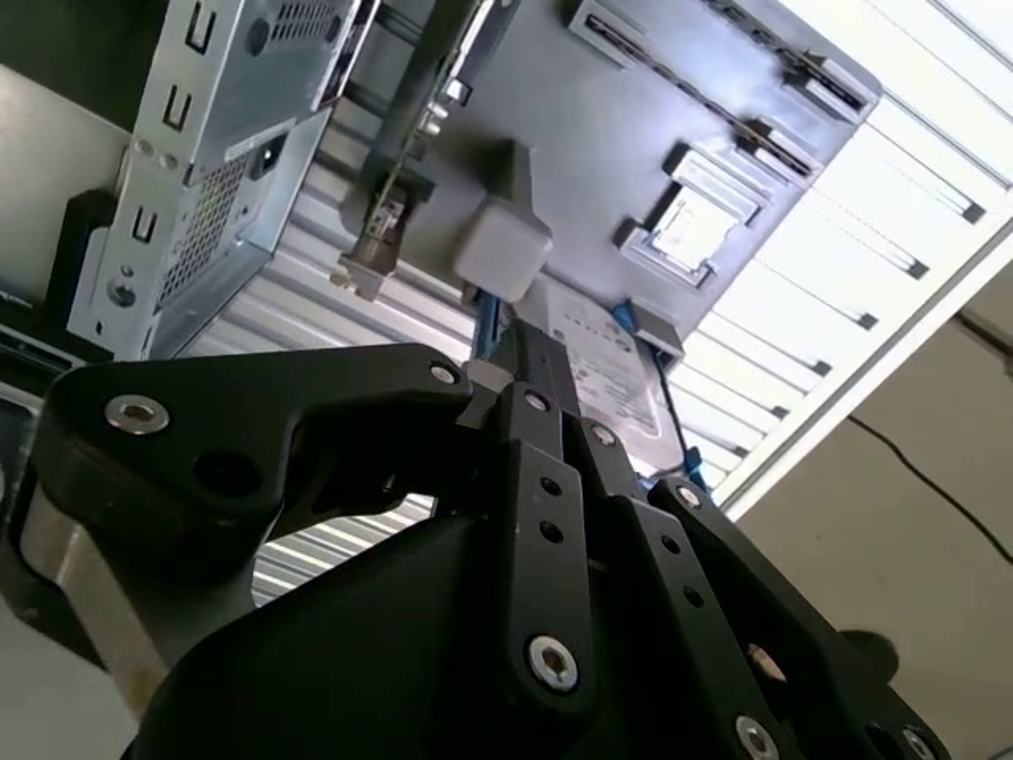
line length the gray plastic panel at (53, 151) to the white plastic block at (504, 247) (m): 0.143
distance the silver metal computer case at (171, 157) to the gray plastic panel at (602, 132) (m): 0.218
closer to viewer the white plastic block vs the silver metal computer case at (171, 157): silver metal computer case
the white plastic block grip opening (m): 0.029
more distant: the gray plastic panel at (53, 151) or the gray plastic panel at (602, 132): gray plastic panel at (602, 132)
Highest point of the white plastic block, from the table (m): 0.145
